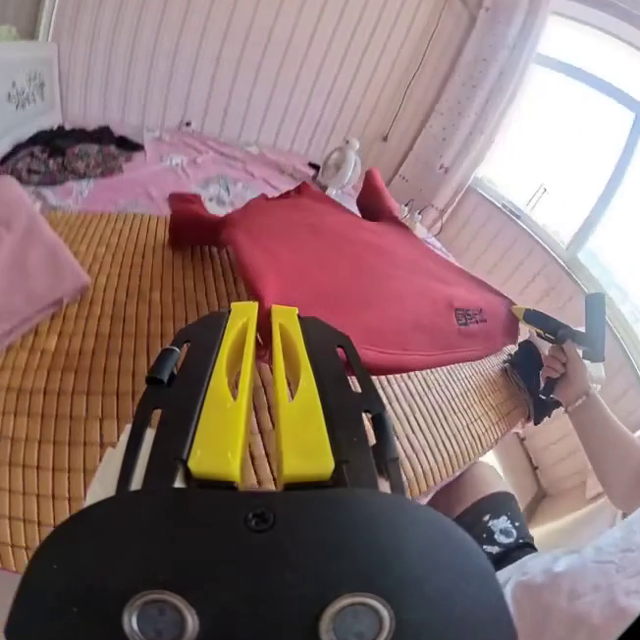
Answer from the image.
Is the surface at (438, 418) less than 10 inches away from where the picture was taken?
no
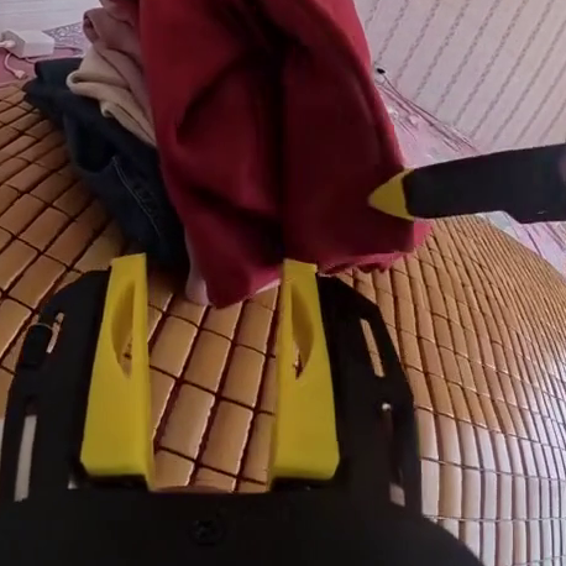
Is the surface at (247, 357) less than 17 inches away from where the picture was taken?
yes
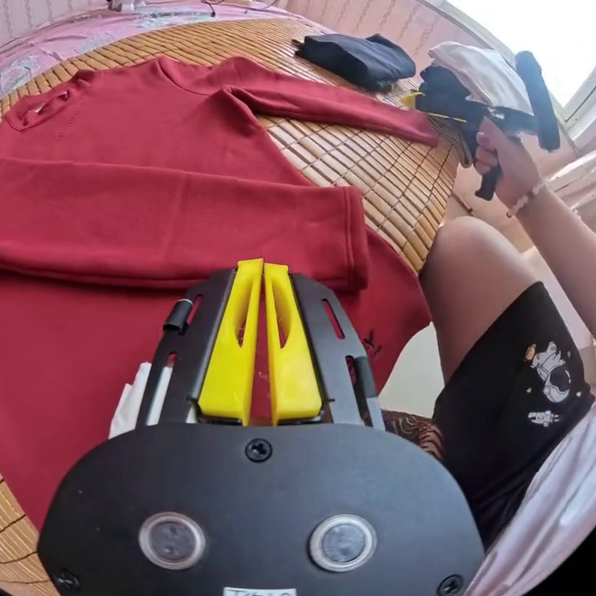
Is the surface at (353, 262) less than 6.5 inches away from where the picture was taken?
no
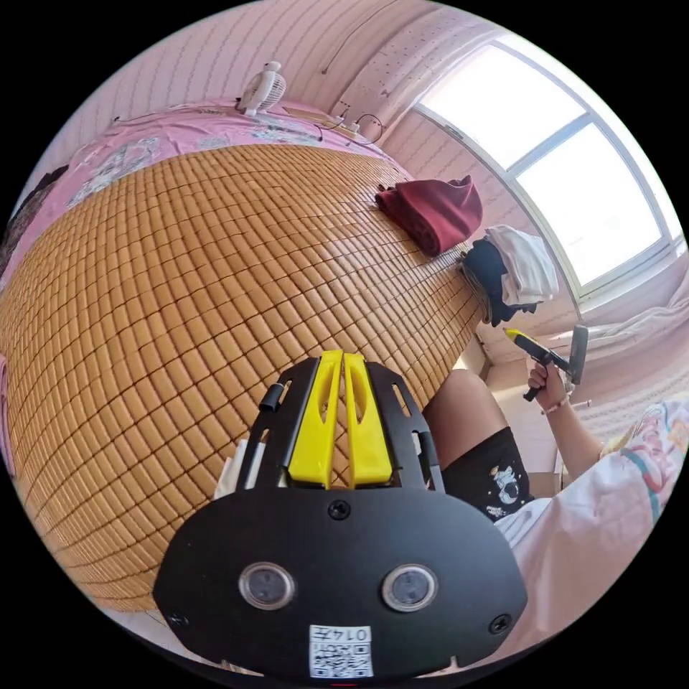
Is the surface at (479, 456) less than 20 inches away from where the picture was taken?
yes
